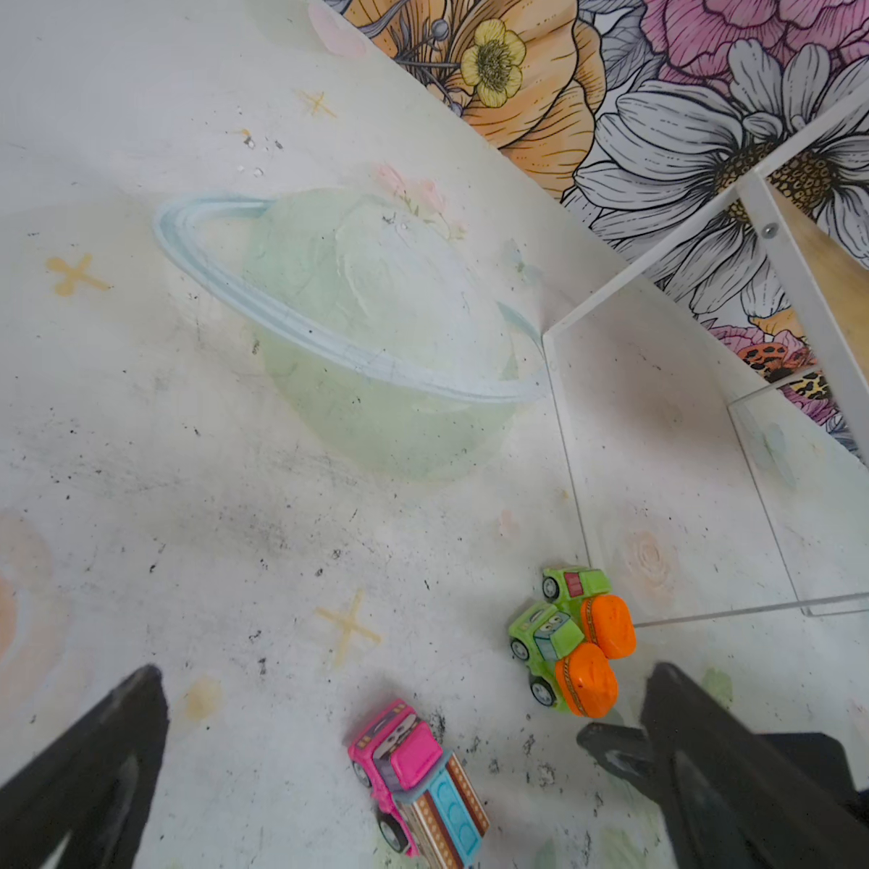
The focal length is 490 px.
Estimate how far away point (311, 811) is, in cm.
18.1
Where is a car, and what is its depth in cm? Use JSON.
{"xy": [433, 822], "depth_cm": 17.1}
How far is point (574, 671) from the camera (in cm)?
23.2
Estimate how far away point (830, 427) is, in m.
0.706
